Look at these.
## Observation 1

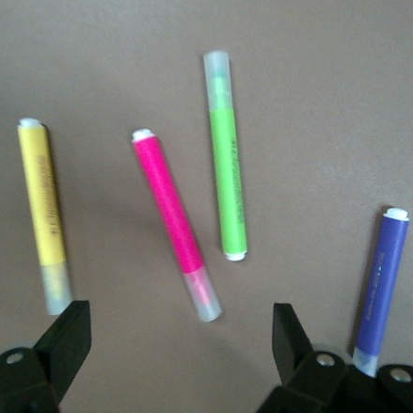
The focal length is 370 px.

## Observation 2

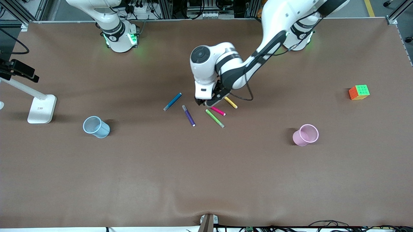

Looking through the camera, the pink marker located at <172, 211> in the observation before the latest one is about twenty-three centimetres away.
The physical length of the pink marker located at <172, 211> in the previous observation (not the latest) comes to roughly fourteen centimetres.
